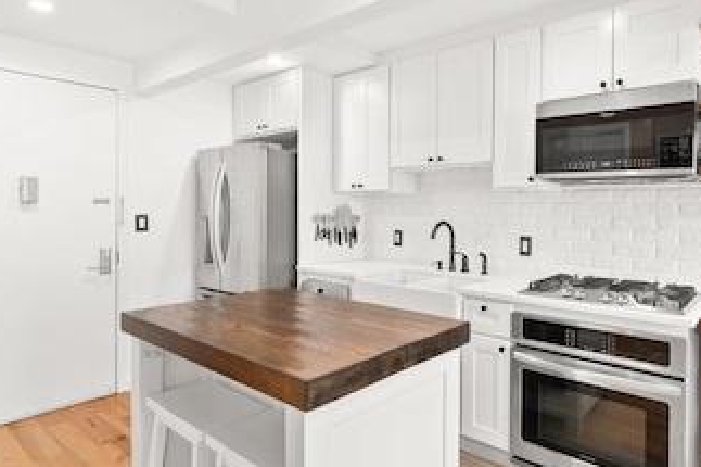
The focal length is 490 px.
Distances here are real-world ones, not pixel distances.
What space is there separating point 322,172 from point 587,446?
101 inches

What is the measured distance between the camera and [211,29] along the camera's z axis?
3002 mm

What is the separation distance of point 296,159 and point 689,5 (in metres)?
2.73

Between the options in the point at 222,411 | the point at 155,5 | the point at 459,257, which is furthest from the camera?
the point at 459,257

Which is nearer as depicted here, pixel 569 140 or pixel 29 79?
pixel 569 140

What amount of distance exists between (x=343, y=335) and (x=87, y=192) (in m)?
2.81

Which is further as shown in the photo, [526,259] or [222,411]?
[526,259]

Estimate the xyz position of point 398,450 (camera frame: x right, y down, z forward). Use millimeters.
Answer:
(177, 675, 1541)

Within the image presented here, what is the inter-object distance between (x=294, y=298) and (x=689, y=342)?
5.55 feet

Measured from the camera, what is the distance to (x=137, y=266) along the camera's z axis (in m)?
4.03

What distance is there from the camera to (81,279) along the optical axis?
3795 millimetres

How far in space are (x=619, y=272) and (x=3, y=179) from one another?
3730 mm

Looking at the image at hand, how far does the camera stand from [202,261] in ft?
13.7

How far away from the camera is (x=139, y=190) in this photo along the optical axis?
13.1 ft

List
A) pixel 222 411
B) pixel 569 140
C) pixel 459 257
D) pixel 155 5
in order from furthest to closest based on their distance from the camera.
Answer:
pixel 459 257 → pixel 155 5 → pixel 569 140 → pixel 222 411

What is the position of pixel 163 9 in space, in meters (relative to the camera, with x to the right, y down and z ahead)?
(-0.91, -1.18, 2.79)

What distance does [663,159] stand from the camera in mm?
1923

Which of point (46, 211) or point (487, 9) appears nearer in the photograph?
point (487, 9)

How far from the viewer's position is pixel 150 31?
3197 millimetres

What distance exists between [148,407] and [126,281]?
82.9 inches

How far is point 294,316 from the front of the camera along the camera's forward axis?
1948mm

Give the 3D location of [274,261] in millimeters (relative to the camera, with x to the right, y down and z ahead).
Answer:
(-467, 194, 3725)

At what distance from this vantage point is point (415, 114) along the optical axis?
10.6ft
